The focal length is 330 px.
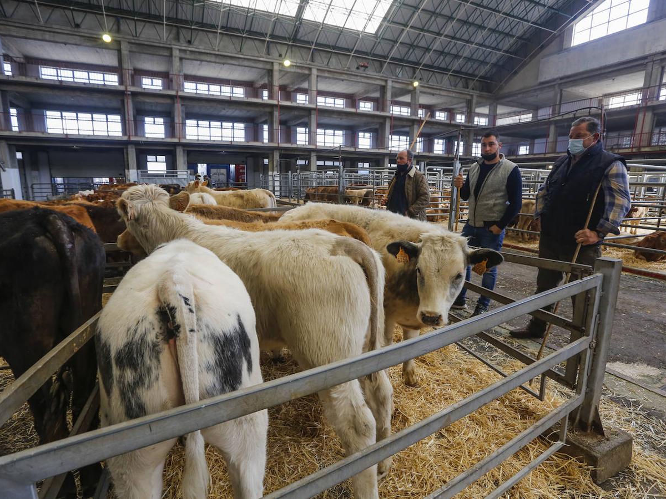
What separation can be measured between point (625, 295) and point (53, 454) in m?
7.19

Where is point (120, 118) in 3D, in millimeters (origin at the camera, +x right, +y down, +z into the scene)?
(-17477, -10758, 26722)

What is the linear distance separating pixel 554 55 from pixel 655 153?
13.6m

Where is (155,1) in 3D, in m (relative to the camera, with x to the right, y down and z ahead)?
(-11.73, -16.36, 21.56)

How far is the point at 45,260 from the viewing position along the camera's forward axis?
2.10 meters

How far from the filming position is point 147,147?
23484 mm

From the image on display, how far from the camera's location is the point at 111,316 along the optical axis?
1.34 metres

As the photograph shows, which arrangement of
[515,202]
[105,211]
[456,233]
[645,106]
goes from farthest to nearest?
[645,106]
[105,211]
[515,202]
[456,233]

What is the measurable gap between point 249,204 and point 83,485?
844 cm

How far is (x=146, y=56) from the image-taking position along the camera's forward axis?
75.5 ft

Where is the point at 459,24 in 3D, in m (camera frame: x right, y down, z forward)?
(10.51, -18.69, 27.47)

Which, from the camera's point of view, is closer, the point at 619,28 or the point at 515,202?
the point at 515,202

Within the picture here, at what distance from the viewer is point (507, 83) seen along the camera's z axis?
32.9 metres

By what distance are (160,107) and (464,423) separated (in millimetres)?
29643

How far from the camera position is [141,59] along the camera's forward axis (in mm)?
23509

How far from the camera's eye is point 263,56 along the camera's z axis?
932 inches

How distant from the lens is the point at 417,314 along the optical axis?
10.1 feet

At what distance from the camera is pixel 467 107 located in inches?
1286

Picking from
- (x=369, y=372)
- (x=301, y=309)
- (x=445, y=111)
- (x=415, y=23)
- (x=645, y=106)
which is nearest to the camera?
(x=369, y=372)

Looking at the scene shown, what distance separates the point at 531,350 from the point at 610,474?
63.5 inches

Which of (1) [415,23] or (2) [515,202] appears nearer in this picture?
(2) [515,202]

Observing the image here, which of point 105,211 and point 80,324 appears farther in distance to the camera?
point 105,211

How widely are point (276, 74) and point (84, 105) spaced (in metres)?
15.0
